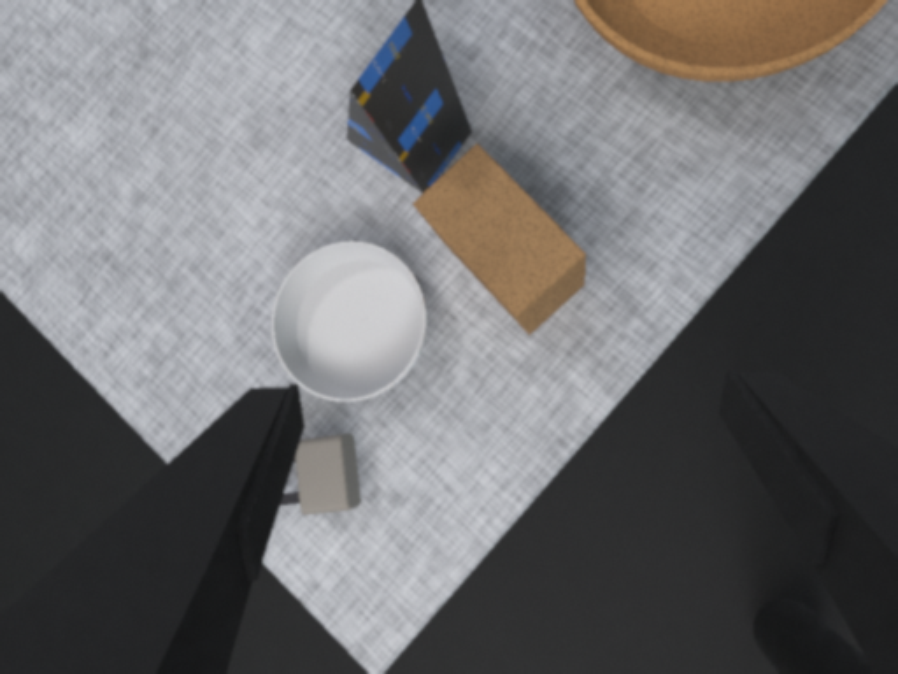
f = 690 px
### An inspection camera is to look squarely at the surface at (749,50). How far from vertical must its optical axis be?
32 deg

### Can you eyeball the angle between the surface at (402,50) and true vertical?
0 deg

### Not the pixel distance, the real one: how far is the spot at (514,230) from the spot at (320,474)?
6 inches

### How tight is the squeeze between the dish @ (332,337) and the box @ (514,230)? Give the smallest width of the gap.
1 inch

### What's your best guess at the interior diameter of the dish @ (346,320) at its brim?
3 inches

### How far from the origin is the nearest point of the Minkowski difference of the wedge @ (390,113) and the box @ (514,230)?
1 inch

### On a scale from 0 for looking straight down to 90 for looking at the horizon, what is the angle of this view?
12 deg

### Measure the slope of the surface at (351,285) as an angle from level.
0 deg

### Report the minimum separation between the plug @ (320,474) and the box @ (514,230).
4 inches

